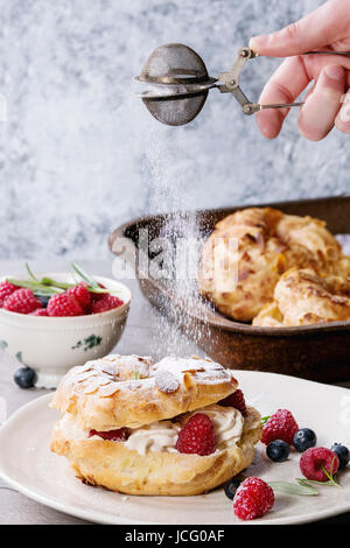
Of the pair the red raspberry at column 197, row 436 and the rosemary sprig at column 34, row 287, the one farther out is the rosemary sprig.
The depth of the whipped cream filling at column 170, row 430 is 64 cm.
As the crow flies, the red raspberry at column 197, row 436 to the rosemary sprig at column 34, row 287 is 24 cm.
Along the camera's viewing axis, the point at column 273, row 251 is 96 cm out.
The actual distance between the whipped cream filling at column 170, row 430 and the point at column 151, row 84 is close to 22 cm.
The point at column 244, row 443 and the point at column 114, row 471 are 8 cm apart.
